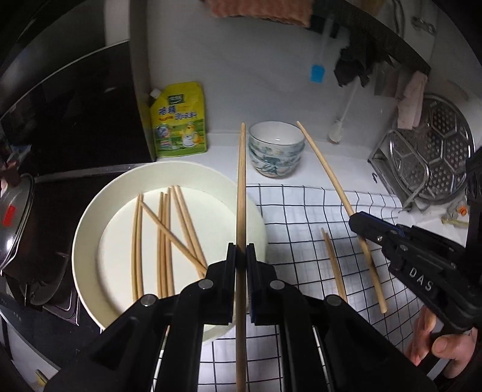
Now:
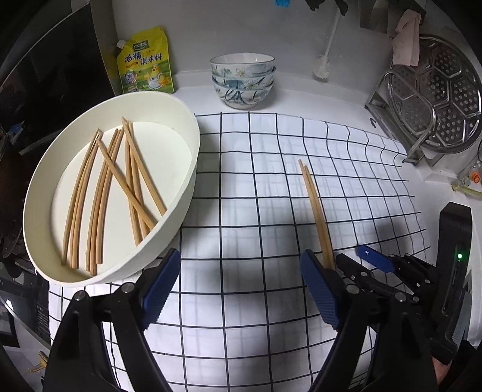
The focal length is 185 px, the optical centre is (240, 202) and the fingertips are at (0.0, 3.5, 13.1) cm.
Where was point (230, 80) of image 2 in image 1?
[270, 157]
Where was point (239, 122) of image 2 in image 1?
[275, 195]
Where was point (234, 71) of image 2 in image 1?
[275, 150]
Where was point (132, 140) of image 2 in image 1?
[185, 210]
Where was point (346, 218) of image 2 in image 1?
[355, 270]
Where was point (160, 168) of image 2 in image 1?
[218, 241]
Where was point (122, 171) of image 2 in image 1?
[180, 240]
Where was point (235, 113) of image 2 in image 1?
[271, 186]
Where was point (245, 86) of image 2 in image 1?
[281, 163]
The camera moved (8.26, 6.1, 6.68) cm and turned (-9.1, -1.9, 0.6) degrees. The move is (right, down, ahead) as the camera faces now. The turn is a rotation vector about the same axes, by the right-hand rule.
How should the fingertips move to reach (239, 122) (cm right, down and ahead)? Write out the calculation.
In image 1: (275, 195)
Lens distortion: small
Corrected for the turn = (275, 195) rotated by (9.1, 1.9, -0.6) degrees = (282, 165)
Disparity in x = 282 - 239 = 43 px
Pixels from centre = 282 - 240 = 42 px
Depth = (focal length * move right - pixels from centre * move ahead) / disparity = (185 * 8.26 - 42 * 6.68) / 43 = (1528.1 - 280.56) / 43 = 1247.54 / 43 = 29.0 cm
Right of the camera ≈ -0.2 cm
Down from the camera ≈ -13.4 cm
From the fingertips = (right, down, depth) - fingertips = (-0.2, -13.4, 29.0) - (0.0, 3.5, 13.1) = (-0.2, -16.9, 15.9) cm
Would the fingertips close on that exact spot? no
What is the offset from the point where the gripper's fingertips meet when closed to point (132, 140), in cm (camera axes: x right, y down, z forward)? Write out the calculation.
In image 1: (185, 210)
Lens distortion: too large to triangulate
Depth by eye ≈ 23.6 cm
Right of the camera ≈ -16.5 cm
Down from the camera ≈ -9.4 cm
From the fingertips = (right, down, depth) - fingertips = (-16.5, -9.4, 23.6) - (0.0, 3.5, 13.1) = (-16.5, -12.9, 10.5) cm
Would the fingertips close on that exact spot? no
